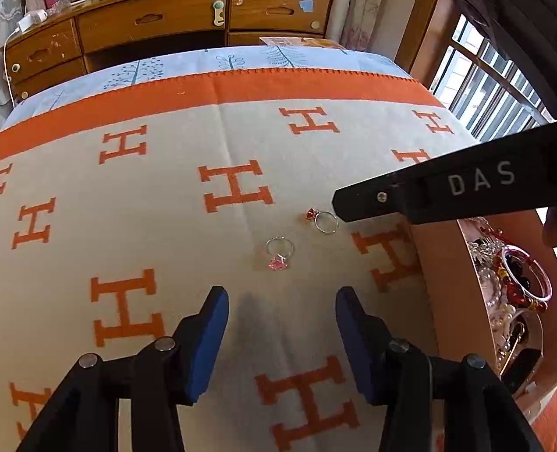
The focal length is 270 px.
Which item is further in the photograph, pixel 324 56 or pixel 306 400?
pixel 324 56

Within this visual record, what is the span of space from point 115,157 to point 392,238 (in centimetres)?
22.9

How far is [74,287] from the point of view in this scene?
0.133 meters

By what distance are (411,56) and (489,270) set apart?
73.9 centimetres

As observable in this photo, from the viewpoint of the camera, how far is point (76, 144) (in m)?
0.200

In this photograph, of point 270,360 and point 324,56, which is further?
point 324,56

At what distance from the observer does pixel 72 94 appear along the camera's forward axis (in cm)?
25.4

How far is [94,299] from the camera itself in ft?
0.432

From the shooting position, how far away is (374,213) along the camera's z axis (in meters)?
0.124

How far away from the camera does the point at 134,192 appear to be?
0.177 meters

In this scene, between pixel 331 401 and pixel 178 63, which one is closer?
pixel 331 401

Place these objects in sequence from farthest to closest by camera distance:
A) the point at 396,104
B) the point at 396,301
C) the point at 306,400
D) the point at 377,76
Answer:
the point at 377,76, the point at 396,104, the point at 396,301, the point at 306,400

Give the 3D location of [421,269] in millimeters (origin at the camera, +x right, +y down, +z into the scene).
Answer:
(100, 30, 168)

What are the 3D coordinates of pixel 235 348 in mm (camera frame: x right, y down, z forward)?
(-23, 65, 130)

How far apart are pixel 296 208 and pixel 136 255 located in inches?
4.34

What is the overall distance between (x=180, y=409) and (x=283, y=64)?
0.376 metres

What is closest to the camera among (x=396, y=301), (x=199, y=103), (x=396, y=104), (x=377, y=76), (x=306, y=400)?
(x=306, y=400)

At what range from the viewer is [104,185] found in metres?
0.177

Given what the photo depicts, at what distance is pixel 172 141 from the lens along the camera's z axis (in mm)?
208

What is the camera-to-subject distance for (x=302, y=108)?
253 mm

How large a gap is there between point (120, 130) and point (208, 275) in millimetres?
173

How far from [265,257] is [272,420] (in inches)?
3.70

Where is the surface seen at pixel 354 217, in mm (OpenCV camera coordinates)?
(40, -4, 137)
